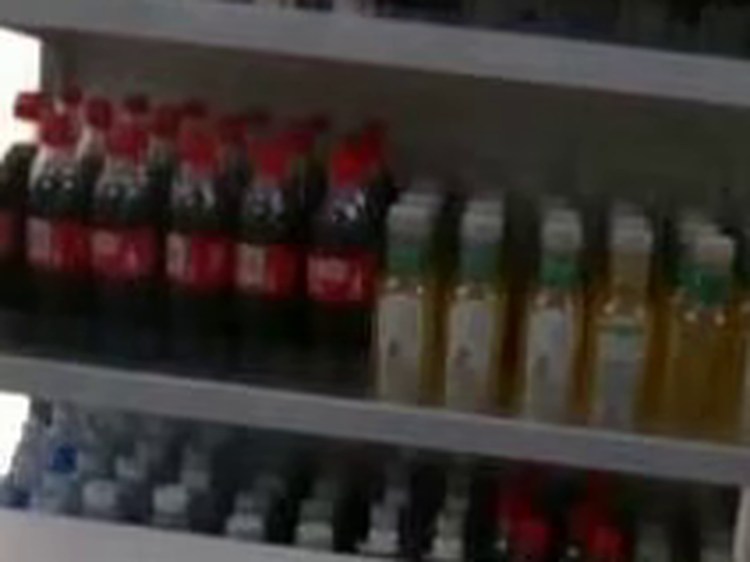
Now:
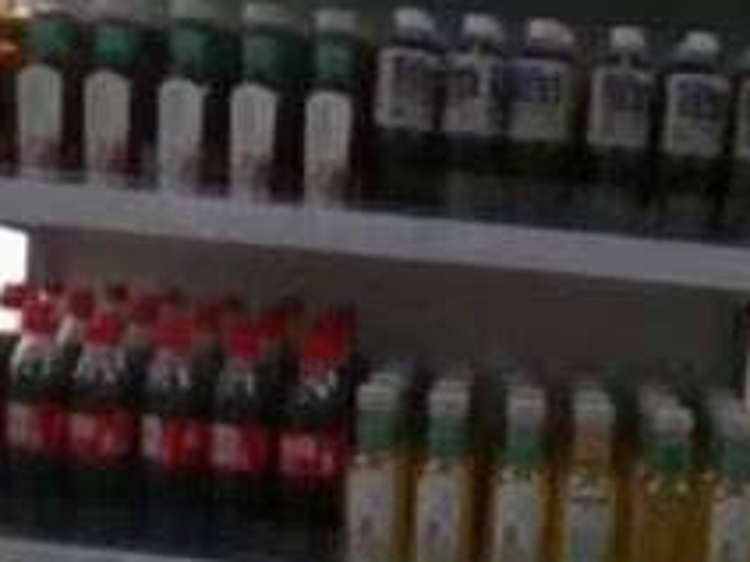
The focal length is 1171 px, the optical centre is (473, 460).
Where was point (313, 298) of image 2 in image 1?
[341, 113]
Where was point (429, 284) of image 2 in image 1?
[461, 99]
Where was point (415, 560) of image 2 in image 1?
[445, 387]
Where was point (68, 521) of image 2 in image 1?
[93, 342]
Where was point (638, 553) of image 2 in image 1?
[672, 383]
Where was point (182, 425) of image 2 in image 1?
[207, 245]
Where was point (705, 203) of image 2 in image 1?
out of view
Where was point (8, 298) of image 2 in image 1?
[24, 108]
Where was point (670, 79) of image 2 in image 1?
out of view
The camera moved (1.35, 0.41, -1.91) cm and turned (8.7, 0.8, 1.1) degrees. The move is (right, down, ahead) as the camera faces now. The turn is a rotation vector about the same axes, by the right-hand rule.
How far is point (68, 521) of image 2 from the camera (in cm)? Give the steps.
In image 1: (93, 342)
Lens distortion: small
With the camera's turn undone = (93, 342) rotated by (-8.7, -0.8, -1.1) degrees = (76, 528)
Shift in x = 76 - 68 = 8 px, too small to triangulate
Depth by eye ≈ 119.9 cm
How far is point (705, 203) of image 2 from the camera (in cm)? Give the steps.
In image 1: out of view, so can't triangulate
Depth by eye ≈ 116.7 cm
